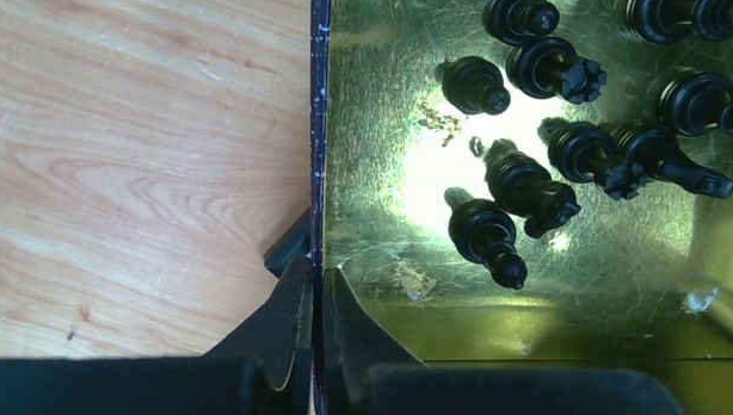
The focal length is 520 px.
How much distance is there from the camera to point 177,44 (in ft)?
0.865

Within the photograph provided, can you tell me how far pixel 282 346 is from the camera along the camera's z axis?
0.083 metres

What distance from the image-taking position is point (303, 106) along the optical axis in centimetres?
28.4

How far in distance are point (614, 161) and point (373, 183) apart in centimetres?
6.8

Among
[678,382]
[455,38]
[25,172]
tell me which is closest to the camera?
[455,38]

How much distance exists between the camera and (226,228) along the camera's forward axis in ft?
0.936

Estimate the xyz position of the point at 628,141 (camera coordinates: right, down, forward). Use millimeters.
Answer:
(75, -19, 154)

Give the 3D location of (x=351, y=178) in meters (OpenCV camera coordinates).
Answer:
(-0.005, -0.009, 0.154)

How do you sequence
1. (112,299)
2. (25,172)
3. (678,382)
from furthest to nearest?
(112,299) > (25,172) > (678,382)

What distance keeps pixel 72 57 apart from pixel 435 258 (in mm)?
216

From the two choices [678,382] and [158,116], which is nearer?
[678,382]

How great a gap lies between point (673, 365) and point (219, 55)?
0.794 feet

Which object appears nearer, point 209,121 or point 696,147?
point 696,147

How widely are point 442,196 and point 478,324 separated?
4.6 centimetres

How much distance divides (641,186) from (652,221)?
0.013m

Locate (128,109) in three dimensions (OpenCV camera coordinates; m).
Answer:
(-0.127, -0.053, 0.264)

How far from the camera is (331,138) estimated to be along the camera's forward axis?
5.86 inches

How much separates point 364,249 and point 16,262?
0.217 meters

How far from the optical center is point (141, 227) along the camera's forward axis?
275 millimetres

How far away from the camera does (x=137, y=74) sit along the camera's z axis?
0.859ft

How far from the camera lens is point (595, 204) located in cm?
16.3

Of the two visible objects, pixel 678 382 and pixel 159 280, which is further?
pixel 159 280

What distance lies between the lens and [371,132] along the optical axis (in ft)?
0.493
